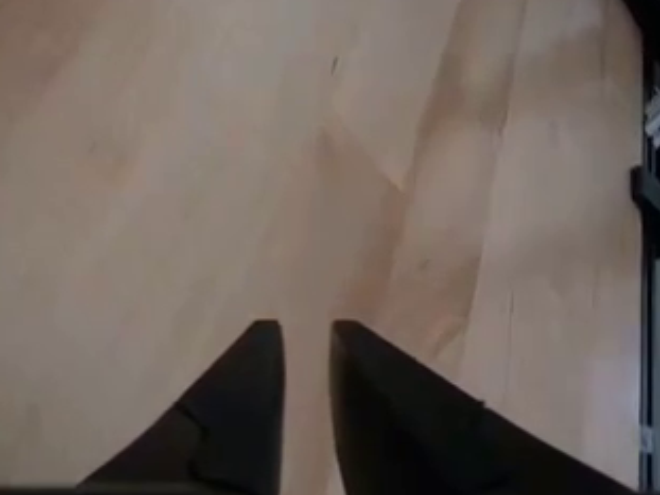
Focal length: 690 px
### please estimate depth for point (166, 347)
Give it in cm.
15.9 cm

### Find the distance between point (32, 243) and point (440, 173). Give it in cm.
17.4 cm

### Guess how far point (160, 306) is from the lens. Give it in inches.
6.3 in

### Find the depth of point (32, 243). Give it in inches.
5.5 in

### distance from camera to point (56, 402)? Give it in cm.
13.5 cm

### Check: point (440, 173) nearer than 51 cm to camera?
Yes

